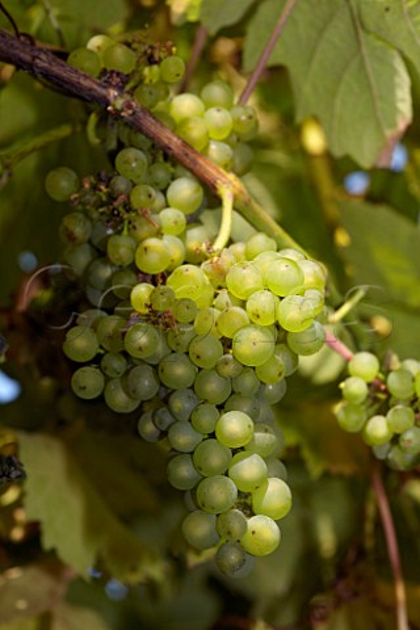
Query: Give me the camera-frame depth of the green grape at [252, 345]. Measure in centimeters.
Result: 49.0 cm
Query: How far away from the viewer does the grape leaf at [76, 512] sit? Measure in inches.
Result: 28.2 in
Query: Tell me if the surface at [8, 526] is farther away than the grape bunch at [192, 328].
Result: yes
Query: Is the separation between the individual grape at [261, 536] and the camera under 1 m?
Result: yes
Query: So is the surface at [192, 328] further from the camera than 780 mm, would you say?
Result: no
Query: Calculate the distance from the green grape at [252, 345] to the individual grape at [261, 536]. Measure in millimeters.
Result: 62 mm
